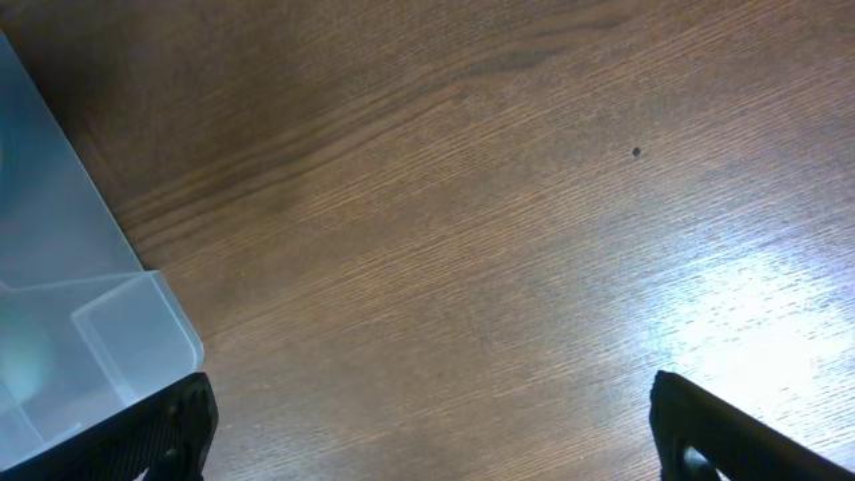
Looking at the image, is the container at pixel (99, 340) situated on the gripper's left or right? left
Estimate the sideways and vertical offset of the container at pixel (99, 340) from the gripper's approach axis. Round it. left: 23 cm / down: 12 cm
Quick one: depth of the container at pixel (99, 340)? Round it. 30 cm
